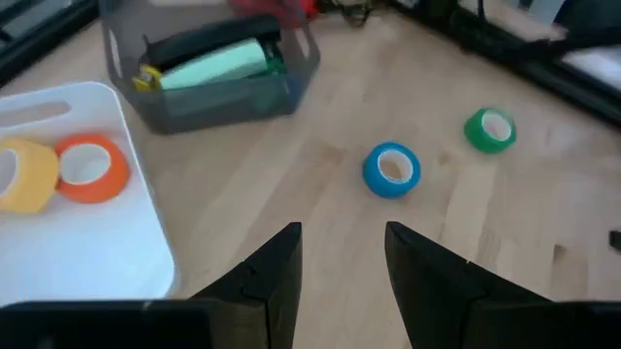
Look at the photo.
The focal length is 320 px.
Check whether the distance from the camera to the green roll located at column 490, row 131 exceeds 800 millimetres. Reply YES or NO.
NO
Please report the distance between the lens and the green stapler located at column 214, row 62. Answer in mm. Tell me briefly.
The camera is 331 millimetres from the green stapler located at column 214, row 62.
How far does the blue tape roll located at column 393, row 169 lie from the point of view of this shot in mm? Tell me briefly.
Depth: 360 millimetres.
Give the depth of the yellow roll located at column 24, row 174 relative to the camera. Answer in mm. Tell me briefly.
Somewhere near 251 millimetres.
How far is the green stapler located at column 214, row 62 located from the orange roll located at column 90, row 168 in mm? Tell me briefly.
158 millimetres
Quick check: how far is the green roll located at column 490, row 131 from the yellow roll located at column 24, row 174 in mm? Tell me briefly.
492 millimetres
